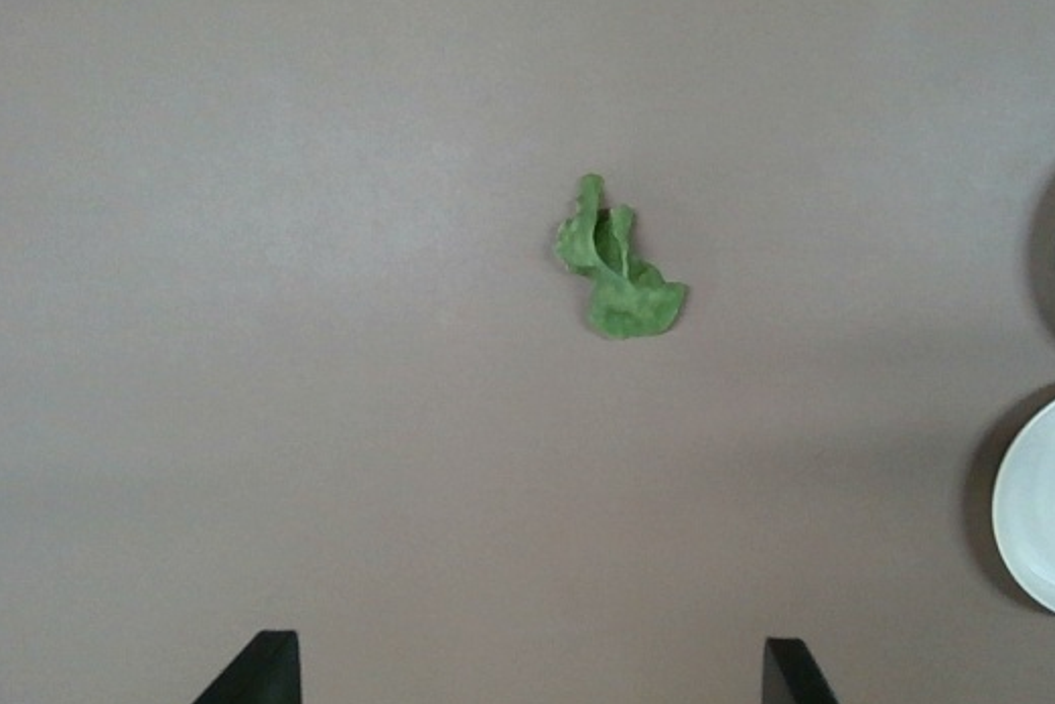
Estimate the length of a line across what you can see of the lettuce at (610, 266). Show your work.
True size ≈ 11.1 cm
Edge pixels: (573, 211), (657, 333)
Size in pixels = √((657 - 573)² + (333 - 211)²) = 148 px
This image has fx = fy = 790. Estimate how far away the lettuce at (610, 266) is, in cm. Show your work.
Depth = focal length × true size / size in pixels = 790 × 11.1 / 148 = 59.2 cm
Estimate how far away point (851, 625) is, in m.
0.64
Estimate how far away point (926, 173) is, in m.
0.58
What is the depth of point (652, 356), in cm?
61.5
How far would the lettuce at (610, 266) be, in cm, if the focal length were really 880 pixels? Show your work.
Depth = focal length × true size / size in pixels = 880 × 11.1 / 148 = 66.0 cm
